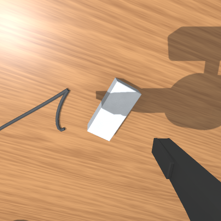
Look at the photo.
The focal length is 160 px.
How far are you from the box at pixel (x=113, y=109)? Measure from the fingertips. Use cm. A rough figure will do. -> 12cm.
